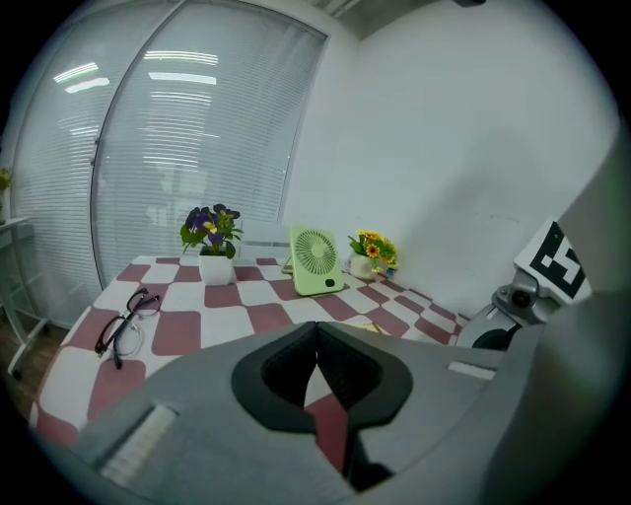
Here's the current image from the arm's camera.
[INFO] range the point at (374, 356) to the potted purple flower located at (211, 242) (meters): 0.271
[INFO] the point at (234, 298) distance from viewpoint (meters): 0.246
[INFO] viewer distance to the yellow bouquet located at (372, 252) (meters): 0.390
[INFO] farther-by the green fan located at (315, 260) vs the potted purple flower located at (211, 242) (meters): 0.118
